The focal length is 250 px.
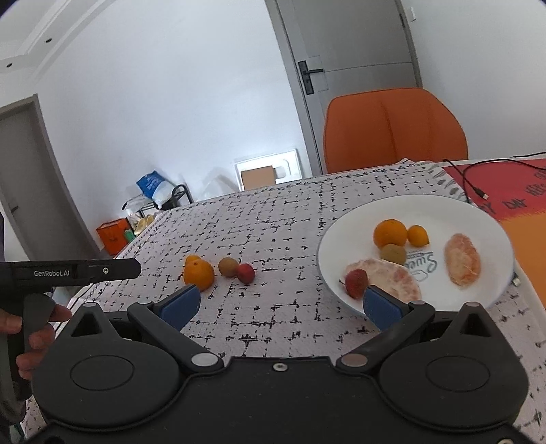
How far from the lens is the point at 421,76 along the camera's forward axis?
1289 millimetres

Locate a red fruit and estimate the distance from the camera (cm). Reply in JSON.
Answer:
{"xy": [357, 282], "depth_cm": 21.3}

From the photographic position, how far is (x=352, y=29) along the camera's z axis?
1.240 m

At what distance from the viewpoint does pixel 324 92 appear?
149.5cm

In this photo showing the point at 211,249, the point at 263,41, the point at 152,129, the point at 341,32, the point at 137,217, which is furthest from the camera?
the point at 137,217

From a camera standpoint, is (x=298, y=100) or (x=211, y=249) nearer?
(x=211, y=249)

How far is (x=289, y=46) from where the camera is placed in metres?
1.362

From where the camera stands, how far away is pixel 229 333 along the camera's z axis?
0.783 ft

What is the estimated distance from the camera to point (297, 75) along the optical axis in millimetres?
1461

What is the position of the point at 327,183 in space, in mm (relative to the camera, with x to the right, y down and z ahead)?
(95, -86, 508)

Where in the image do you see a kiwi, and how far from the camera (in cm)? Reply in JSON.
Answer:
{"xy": [393, 254], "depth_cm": 23.9}

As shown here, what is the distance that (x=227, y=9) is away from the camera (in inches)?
49.29

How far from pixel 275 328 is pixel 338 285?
0.073m

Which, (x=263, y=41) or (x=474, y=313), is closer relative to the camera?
(x=474, y=313)

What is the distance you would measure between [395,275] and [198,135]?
1.865m

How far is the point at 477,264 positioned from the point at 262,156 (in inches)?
67.83

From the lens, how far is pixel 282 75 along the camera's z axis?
58.37 inches

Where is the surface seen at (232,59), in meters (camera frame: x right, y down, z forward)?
(-0.331, -1.132, 1.458)

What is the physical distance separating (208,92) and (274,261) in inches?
66.62
